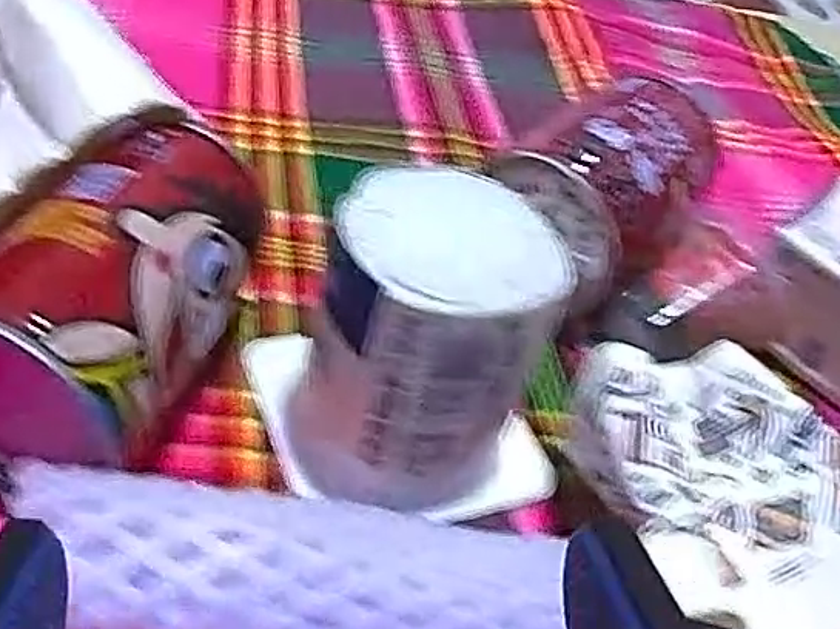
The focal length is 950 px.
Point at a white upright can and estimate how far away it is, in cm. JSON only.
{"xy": [435, 338], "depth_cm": 17.6}
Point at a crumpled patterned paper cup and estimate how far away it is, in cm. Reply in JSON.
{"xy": [757, 491], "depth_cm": 19.2}
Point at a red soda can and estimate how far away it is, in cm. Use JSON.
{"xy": [615, 150], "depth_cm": 24.8}
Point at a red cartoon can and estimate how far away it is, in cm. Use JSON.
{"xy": [96, 304], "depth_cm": 17.6}
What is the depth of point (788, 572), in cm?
17.8
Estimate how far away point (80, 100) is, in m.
0.214
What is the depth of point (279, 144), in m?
0.314
